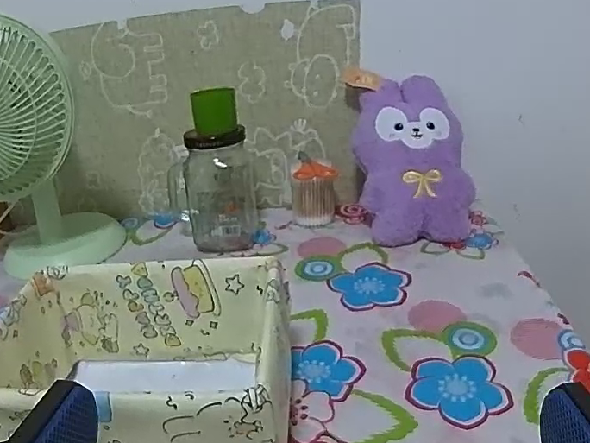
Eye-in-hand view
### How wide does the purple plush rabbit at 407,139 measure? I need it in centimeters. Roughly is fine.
roughly 12 cm

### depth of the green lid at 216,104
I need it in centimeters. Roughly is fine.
Roughly 57 cm from the viewpoint.

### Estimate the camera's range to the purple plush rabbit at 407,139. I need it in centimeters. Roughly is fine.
Approximately 61 cm.

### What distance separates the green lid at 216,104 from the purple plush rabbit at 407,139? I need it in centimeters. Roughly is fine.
Around 22 cm, point to point.

